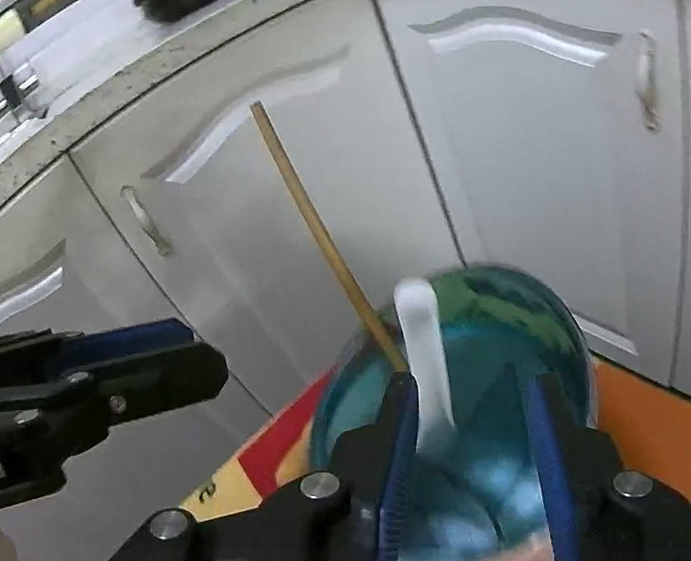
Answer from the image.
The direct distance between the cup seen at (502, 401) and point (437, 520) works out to six centimetres.
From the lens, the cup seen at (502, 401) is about twenty-one centimetres away.
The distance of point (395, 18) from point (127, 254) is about forty-nine centimetres.
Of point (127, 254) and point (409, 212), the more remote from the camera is point (409, 212).
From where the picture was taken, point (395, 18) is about sixty-six centimetres away.
